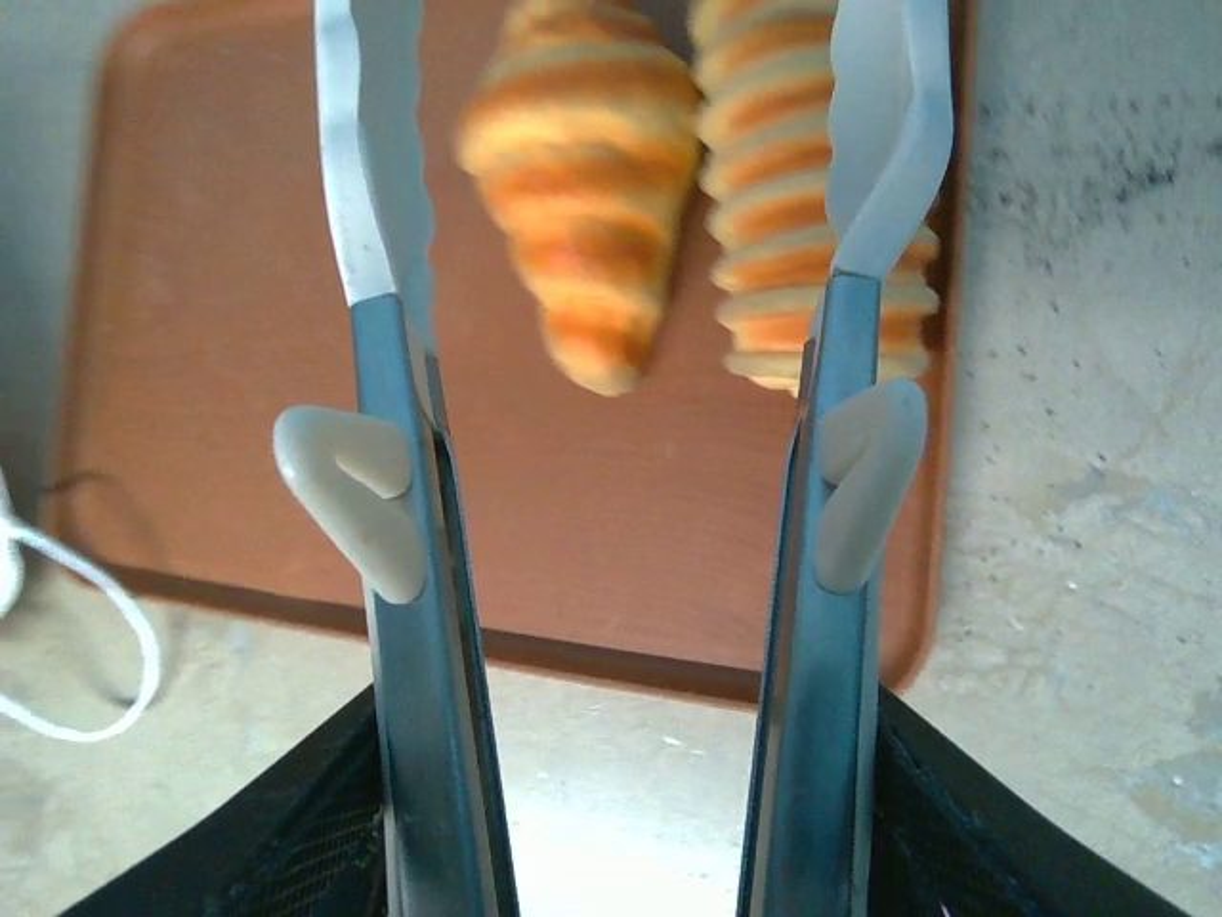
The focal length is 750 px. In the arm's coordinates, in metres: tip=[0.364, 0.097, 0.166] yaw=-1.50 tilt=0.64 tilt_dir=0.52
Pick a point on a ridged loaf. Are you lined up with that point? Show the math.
Ridged loaf: at (774, 211)
Going straight down, the gripper lands at: (775, 594)
Error right in the picture ≈ 0.008 m
Error up in the picture ≈ 0.110 m
Picture right, in the arm's axes = (cos(yaw), sin(yaw)) = (cos(-1.50), sin(-1.50)) = (0.071, -0.997)
Picture up, in the arm's axes = (-sin(yaw), cos(yaw)) = (0.997, 0.071)
Move = error right · picture right + error up · picture up = 0.008 · (0.071, -0.997) + 0.110 · (0.997, 0.071) = (0.110, 0.000) m
New position = tip + move = (0.364, 0.097) + (0.110, 0.000) = (0.474, 0.097) m
Length of the move = √(0.110² + 0.000²) = 0.110 m
Lined up (within 0.02 m)? 0.110 ≥ 0.02, so no
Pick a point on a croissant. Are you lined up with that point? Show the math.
Croissant: at (579, 184)
Going straight down, the gripper lands at: (775, 594)
Error right in the picture ≈ -0.050 m
Error up in the picture ≈ 0.126 m
Picture right, in the arm's axes = (cos(yaw), sin(yaw)) = (cos(-1.50), sin(-1.50)) = (0.071, -0.997)
Picture up, in the arm's axes = (-sin(yaw), cos(yaw)) = (0.997, 0.071)
Move = error right · picture right + error up · picture up = -0.050 · (0.071, -0.997) + 0.126 · (0.997, 0.071) = (0.122, 0.059) m
New position = tip + move = (0.364, 0.097) + (0.122, 0.059) = (0.486, 0.156) m
Length of the move = √(0.122² + 0.059²) = 0.136 m
Lined up (within 0.02 m)? 0.136 ≥ 0.02, so no
